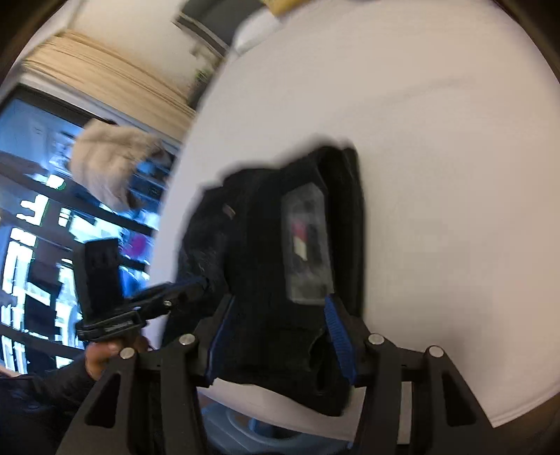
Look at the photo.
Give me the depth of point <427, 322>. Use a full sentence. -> Along the camera's viewing axis, point <427, 322> is 10.0 cm out.
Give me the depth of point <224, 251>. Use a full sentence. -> Along the camera's viewing axis, point <224, 251> is 21.0 cm out.
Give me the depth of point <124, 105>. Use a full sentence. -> Along the camera's viewing axis, point <124, 105> is 110.5 cm out.
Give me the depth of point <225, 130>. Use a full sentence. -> Along the camera's viewing axis, point <225, 130> is 42.7 cm out.
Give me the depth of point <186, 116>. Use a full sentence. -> Along the camera's viewing axis, point <186, 116> is 153.3 cm out.
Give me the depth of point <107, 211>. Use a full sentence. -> Along the camera's viewing axis, point <107, 211> is 113.1 cm out.
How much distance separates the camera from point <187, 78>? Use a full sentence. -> From where the picture was taken, point <187, 78> is about 148.6 cm away.
